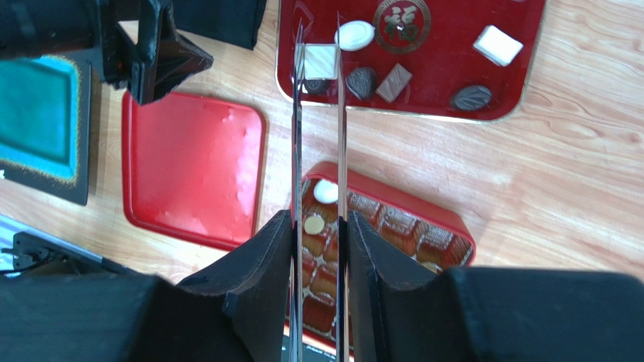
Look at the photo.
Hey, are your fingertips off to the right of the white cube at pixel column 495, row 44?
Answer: No
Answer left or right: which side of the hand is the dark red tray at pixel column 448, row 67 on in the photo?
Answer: right
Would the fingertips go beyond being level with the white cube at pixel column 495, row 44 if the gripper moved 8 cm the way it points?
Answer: No
